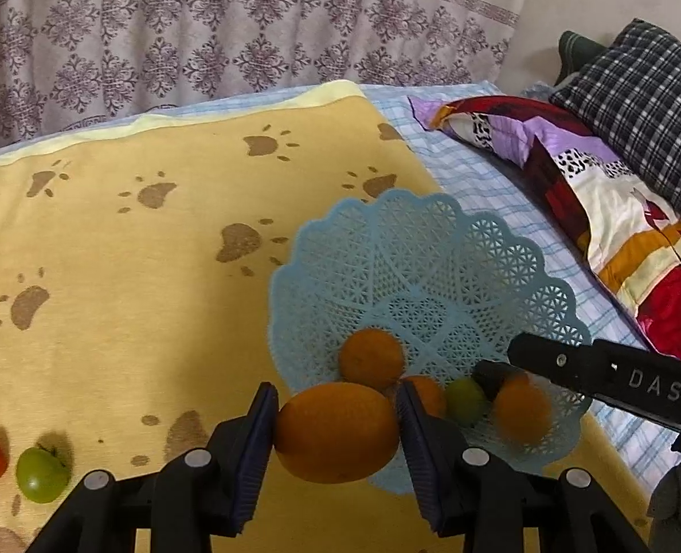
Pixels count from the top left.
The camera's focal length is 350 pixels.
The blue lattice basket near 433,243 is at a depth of 267 mm.
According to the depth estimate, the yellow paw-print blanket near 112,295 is 223 mm from the camera.
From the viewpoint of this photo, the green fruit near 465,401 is 191 mm away.
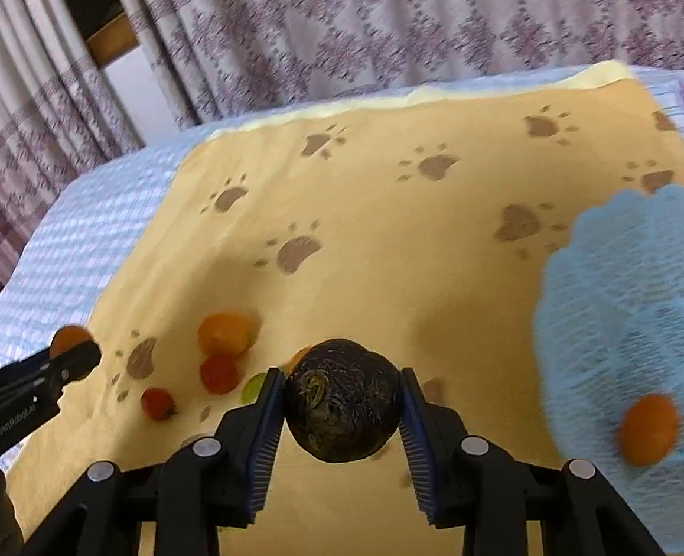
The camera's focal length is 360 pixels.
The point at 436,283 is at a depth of 253 mm.
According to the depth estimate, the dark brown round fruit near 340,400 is 101 mm from the camera.
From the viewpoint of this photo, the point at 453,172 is 325 mm away.
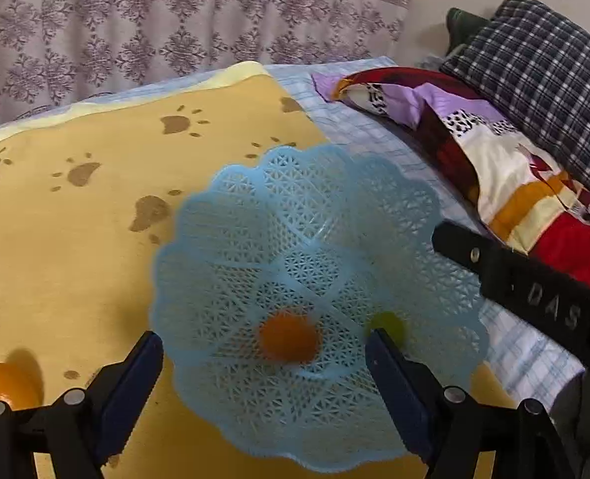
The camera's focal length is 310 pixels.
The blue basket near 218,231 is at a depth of 209 mm.
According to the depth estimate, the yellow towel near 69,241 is 212 mm from the camera.
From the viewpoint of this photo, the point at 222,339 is 175 mm away.
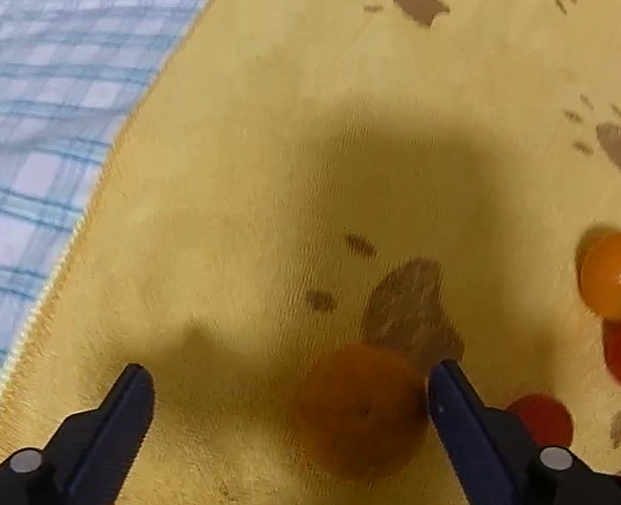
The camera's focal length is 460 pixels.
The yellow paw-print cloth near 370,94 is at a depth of 209 mm.
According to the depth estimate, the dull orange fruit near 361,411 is 113 mm from the camera.
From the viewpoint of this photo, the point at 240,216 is 167 mm away.
